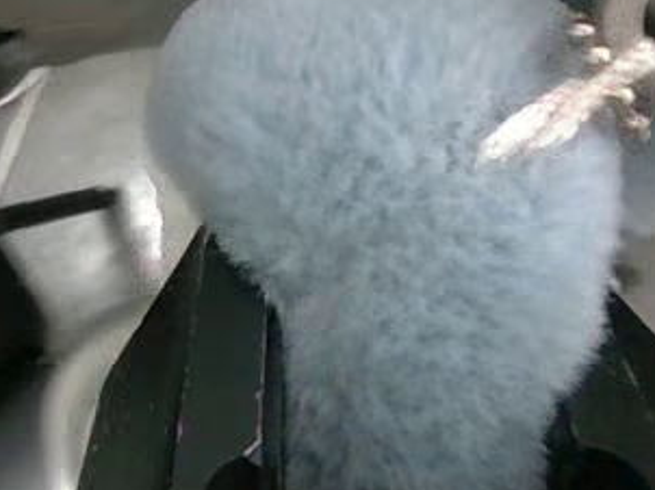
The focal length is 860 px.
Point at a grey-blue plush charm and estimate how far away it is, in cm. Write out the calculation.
Position in the image: (335, 87)
Edge pixels: (162, 166), (589, 364)
Apparent span = √((589 − 162)² + (364 − 166)²) = 471 px
Physical span ≈ 4.0 cm
Distance from the camera = focal length × physical span / apparent span = 860 × 4.0 / 471 = 7.3 cm
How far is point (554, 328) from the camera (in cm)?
6.7
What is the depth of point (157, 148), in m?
0.08
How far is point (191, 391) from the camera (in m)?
0.07
